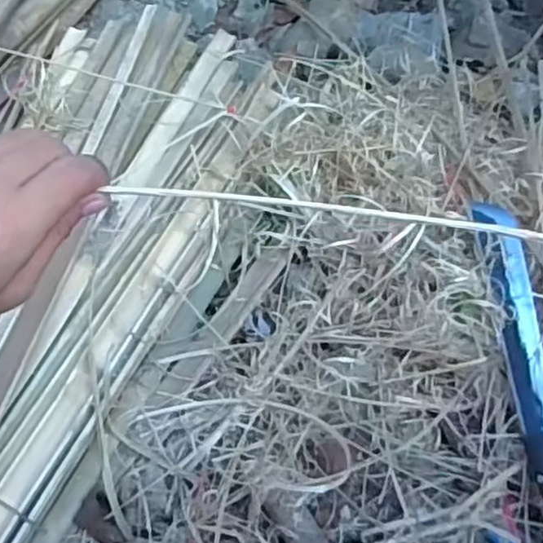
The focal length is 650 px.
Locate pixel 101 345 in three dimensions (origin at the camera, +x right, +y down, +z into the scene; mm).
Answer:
(-194, 84, 730)

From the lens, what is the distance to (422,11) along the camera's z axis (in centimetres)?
113.5

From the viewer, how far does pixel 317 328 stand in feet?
2.55

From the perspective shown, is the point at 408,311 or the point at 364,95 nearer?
the point at 408,311

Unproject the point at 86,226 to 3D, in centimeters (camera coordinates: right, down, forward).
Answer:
(-22.8, -5.5, 77.9)

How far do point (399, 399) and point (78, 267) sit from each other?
0.39 metres

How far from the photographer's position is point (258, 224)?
83.3 centimetres

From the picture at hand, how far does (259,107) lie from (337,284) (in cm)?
29.7

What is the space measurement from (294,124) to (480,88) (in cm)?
37.6

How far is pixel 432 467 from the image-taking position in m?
0.74

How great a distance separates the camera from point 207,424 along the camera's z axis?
0.73 m

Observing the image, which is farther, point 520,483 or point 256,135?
point 256,135

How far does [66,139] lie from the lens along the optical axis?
0.85 metres

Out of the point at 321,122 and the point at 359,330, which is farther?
the point at 321,122

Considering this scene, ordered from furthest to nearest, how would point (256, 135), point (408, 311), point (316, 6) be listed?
point (316, 6) → point (256, 135) → point (408, 311)

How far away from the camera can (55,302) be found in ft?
2.40

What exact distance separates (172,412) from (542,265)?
1.464 ft

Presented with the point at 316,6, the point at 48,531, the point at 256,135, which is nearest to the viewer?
the point at 48,531

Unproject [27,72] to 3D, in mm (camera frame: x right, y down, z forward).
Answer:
(-363, -295, 912)

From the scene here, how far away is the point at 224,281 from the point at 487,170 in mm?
359

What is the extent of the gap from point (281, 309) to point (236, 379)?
4.29 inches

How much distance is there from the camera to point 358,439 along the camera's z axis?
2.366 feet

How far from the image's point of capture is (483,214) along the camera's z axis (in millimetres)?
813
